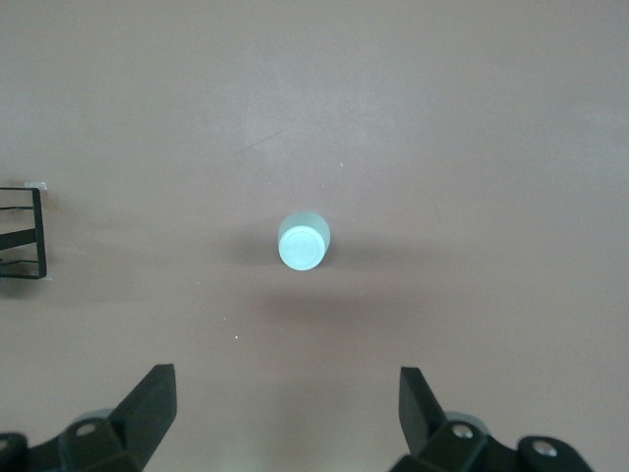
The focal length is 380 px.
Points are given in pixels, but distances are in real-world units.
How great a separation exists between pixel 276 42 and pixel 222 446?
0.61 meters

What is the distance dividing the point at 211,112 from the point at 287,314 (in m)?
0.30

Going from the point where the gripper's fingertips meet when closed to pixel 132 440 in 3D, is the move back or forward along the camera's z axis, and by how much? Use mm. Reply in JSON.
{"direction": "back", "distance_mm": 48}

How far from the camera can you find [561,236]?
0.54 m

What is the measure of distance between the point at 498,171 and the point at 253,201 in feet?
1.14

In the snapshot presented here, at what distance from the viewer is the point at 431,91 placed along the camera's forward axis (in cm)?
51.0

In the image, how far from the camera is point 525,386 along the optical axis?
586mm

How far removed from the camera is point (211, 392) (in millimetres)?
590

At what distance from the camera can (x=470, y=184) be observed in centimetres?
53.2

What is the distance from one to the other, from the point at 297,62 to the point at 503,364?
1.756 ft

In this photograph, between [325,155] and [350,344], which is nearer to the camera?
[325,155]

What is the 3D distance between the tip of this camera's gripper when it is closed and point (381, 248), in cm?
40.1

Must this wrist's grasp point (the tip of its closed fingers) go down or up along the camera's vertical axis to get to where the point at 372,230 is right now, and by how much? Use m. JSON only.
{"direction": "up", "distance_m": 0.070}

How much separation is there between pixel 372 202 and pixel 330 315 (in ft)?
0.58

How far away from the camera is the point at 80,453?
97 millimetres

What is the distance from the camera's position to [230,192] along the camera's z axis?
535 mm

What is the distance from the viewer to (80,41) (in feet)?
1.64

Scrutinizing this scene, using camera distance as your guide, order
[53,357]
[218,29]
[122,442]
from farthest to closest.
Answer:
[53,357] > [218,29] > [122,442]

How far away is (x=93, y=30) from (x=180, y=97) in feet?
0.46

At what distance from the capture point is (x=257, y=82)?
50.9cm

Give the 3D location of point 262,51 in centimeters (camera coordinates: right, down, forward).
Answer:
(-7.2, -24.6, 50.2)

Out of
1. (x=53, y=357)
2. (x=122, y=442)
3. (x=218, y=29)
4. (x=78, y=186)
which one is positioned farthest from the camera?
(x=53, y=357)

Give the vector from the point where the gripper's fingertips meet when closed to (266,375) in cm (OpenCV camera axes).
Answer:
(-6.6, 15.2, 42.1)

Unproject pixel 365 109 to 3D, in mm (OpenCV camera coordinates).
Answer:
(65, -173, 514)

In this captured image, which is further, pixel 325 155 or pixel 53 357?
pixel 53 357

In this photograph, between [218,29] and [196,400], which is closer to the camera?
[218,29]

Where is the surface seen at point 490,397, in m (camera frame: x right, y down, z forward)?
(0.272, 0.250, 0.590)
